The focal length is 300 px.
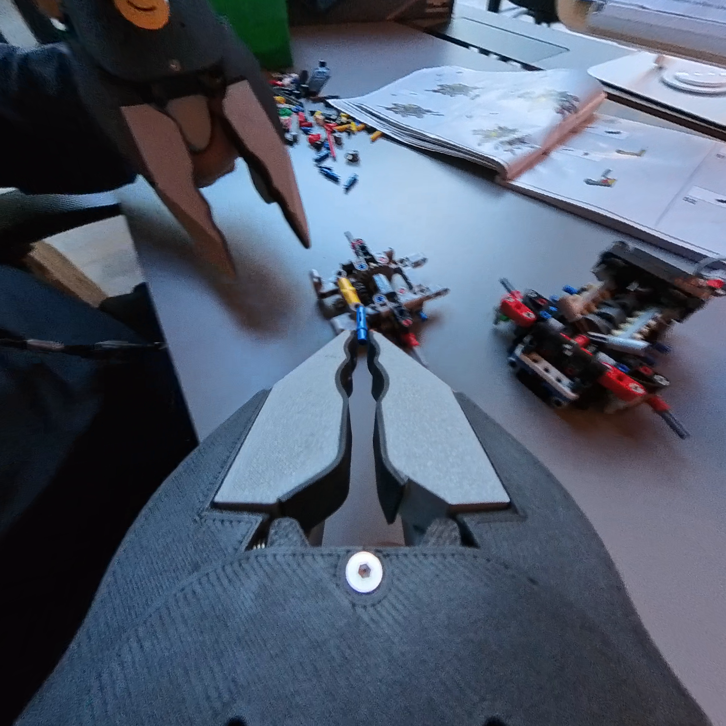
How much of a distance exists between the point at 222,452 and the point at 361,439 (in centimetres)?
11.0

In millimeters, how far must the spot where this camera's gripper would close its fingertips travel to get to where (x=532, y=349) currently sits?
101

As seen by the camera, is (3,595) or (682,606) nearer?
(682,606)

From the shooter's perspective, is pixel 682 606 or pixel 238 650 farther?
pixel 682 606

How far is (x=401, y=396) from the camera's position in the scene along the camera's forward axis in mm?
94

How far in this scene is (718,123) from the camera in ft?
1.113

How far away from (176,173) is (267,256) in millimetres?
91

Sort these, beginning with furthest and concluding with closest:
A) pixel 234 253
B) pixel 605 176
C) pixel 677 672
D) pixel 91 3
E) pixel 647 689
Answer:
1. pixel 605 176
2. pixel 234 253
3. pixel 91 3
4. pixel 677 672
5. pixel 647 689

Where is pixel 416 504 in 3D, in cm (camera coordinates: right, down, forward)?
(1.2, 3.2, 6.8)

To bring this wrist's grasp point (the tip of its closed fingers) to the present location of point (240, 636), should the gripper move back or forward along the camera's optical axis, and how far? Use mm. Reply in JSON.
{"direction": "back", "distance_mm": 110}

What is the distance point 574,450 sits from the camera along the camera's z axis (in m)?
0.168

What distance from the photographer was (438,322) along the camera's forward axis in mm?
219

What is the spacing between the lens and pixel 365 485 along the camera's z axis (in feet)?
0.539

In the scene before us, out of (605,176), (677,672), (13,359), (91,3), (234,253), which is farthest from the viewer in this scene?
(605,176)

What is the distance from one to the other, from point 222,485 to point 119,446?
216 millimetres

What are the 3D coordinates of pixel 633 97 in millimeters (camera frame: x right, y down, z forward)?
(346, -340, 390)

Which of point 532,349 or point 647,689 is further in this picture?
point 532,349

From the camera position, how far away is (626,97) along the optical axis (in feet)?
1.282

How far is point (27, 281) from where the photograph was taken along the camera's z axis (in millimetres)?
244

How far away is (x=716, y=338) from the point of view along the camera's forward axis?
20.0cm

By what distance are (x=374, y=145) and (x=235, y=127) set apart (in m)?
0.223

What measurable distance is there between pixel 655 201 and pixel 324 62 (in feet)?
1.633

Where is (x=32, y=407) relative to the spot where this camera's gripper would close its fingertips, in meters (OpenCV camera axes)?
(-0.201, 0.041, 0.033)

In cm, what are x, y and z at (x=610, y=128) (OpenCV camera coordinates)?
(27.4, -26.0, 33.8)

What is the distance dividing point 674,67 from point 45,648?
2.861 ft

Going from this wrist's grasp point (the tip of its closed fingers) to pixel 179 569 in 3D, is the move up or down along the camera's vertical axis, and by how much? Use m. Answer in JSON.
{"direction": "down", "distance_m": 0.050}

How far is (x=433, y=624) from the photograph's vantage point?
0.044 meters
